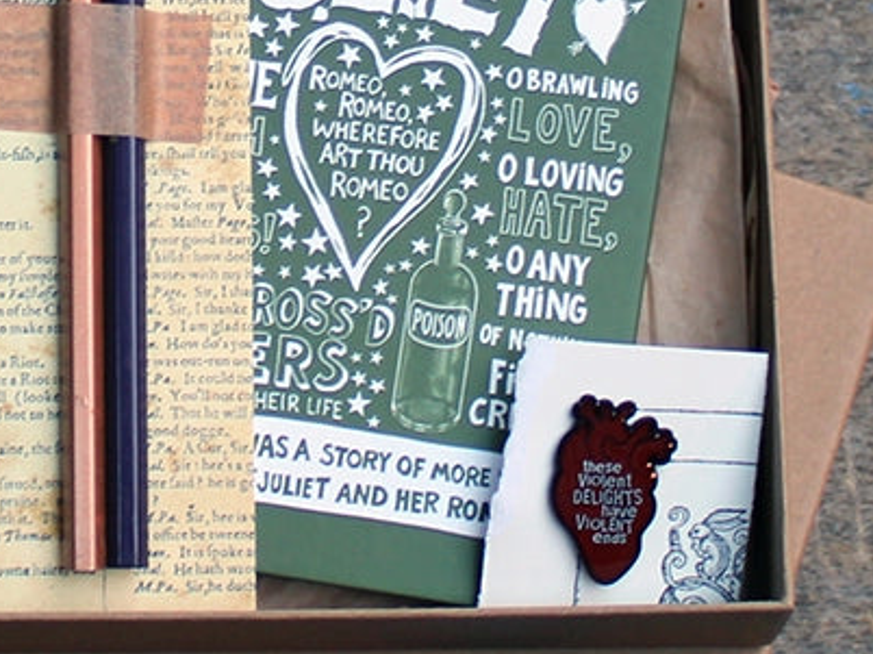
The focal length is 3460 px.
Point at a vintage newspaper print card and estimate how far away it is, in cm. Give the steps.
Position in the image: (626, 476)
Endpoints: (500, 602), (748, 350)
Size in the image = sqrt((748 - 500)^2 + (602 - 350)^2) = 354 px
Physical size ≈ 6.1 cm
Depth = focal length * physical size / size in the image = 3460 * 6.1 / 354 = 59.6 cm
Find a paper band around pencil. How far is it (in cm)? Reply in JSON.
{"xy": [94, 70], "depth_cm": 59.7}
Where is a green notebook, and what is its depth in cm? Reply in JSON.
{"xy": [446, 118], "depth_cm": 61.4}
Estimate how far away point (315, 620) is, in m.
0.59
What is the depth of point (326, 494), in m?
0.61
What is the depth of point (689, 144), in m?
0.62
